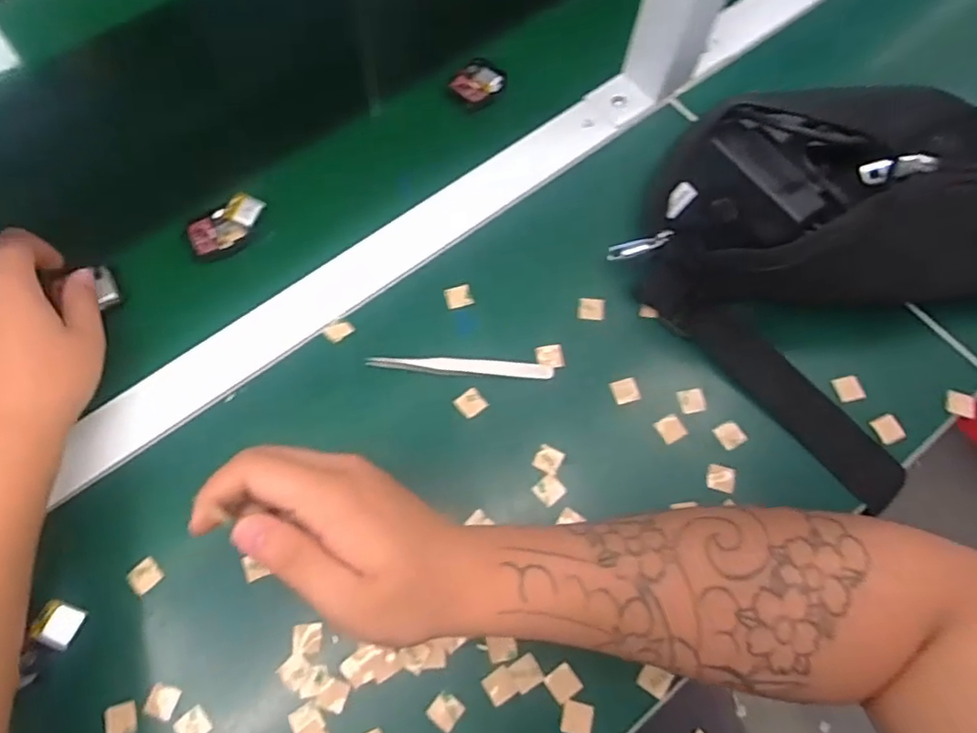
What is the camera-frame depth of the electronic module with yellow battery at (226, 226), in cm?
44.0
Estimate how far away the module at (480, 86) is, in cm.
50.0
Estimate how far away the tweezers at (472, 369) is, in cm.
40.5
